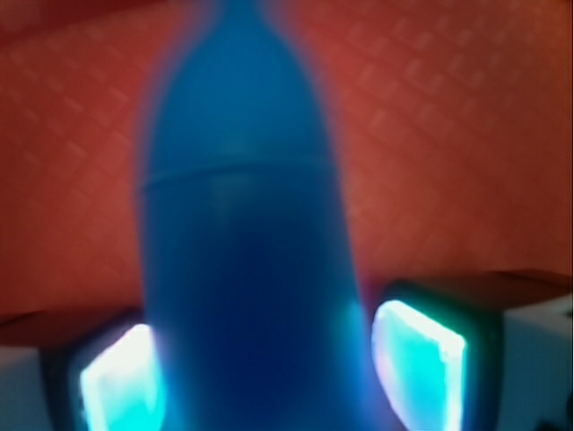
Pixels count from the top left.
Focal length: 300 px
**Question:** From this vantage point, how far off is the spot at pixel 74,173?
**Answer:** About 8.7 centimeters.

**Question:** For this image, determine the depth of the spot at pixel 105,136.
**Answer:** About 8.8 centimeters.

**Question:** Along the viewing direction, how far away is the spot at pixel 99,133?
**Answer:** About 8.8 centimeters.

